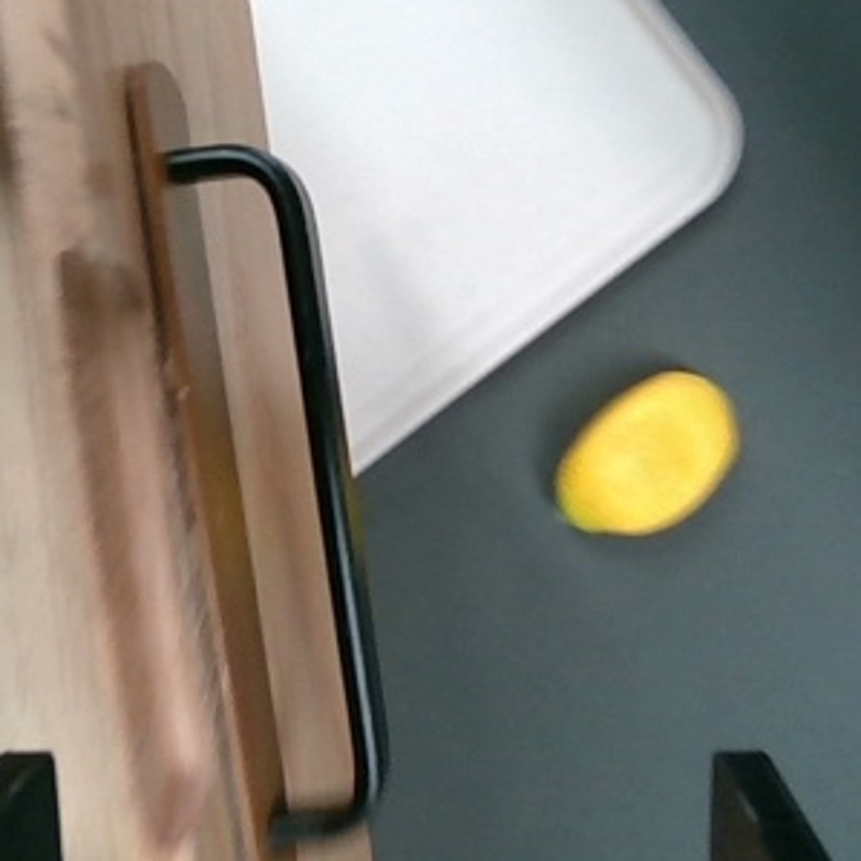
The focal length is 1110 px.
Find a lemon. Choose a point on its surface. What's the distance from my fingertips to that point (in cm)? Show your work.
Where the fingertips would meet: at (373, 771), depth ≈ 15.5 cm
Lemon: at (649, 459), depth ≈ 46.9 cm
Forward = object depth − fingertip depth = 46.9 − 15.5 = 31.4 cm
Right of the fingertips ≈ 9.7 cm
Down from the fingertips ≈ -2.4 cm
Distance = √(forward² + right² + down²) = √(31.4² + 9.7² + (-2.4)²) = 33.0 cm
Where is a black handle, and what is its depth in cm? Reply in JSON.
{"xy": [220, 159], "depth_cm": 22.4}
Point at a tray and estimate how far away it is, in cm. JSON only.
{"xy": [496, 116], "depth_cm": 49.9}
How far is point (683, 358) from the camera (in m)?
0.501
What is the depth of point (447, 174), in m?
0.506
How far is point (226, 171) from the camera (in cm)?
22.8
